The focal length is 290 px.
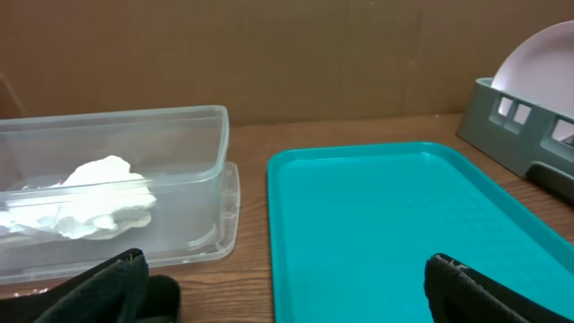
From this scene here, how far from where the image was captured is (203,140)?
0.431m

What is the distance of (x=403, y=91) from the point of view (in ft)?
2.013

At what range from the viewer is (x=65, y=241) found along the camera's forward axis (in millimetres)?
279

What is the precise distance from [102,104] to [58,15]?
15.8 centimetres

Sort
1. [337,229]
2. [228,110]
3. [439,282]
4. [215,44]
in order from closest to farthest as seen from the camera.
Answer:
[439,282], [337,229], [215,44], [228,110]

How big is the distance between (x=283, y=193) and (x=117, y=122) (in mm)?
249

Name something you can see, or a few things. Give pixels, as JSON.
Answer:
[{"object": "clear tub", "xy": [117, 194]}]

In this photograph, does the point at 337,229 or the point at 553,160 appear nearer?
the point at 337,229

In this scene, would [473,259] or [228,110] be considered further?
[228,110]

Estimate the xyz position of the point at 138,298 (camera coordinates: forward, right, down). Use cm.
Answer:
(9.0, -4.7, 4.3)

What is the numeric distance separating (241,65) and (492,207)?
1.516 feet

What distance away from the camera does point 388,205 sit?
37.8cm

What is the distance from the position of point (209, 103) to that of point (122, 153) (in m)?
0.207

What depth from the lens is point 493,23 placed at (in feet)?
1.843

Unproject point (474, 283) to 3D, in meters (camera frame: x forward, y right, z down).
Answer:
(0.072, 0.047, 0.030)

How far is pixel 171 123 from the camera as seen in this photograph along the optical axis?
0.410m

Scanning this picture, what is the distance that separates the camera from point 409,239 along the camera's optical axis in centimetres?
32.6

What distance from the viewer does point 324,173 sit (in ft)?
1.456
